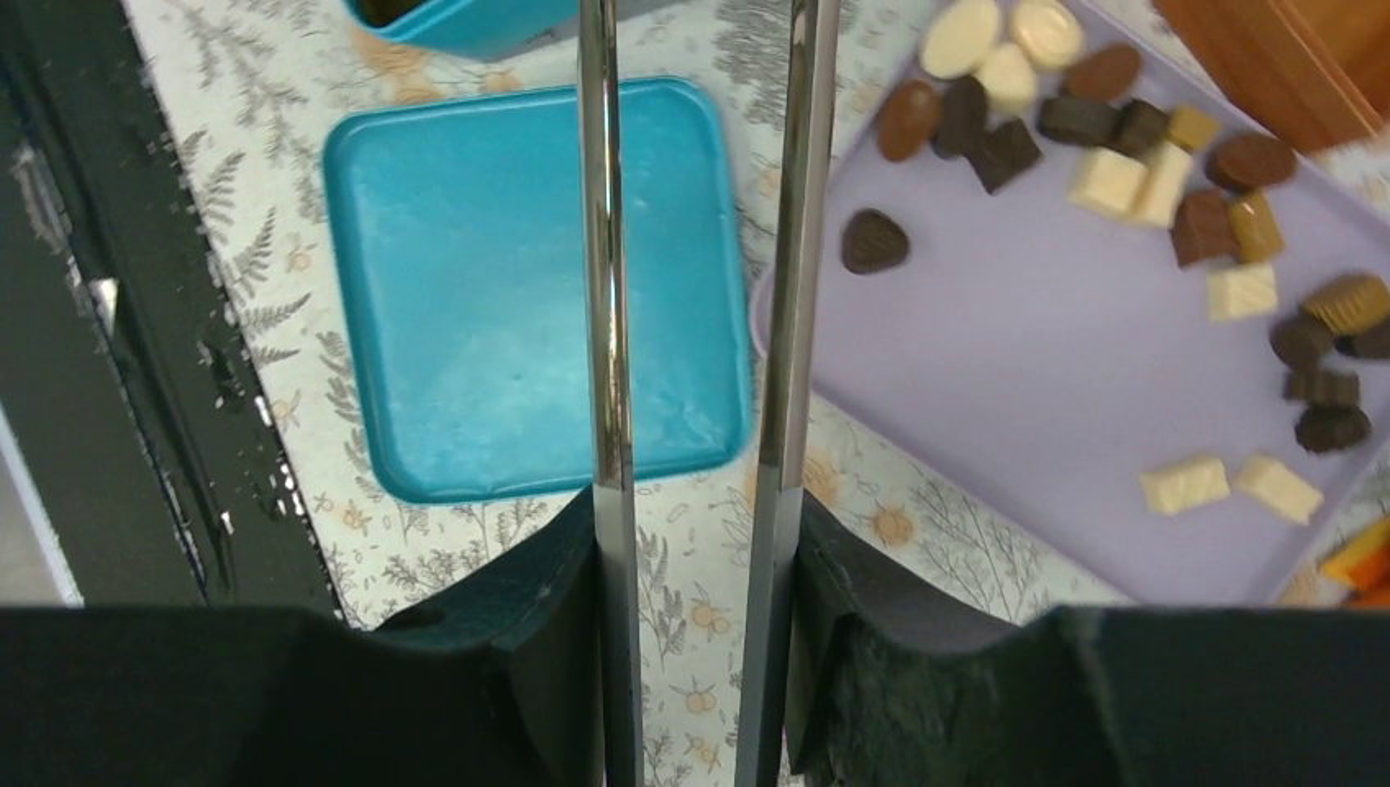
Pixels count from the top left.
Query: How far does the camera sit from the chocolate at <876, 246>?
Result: about 32.5cm
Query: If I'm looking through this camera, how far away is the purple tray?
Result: about 34.8cm
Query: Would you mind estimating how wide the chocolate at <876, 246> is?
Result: about 2.8cm
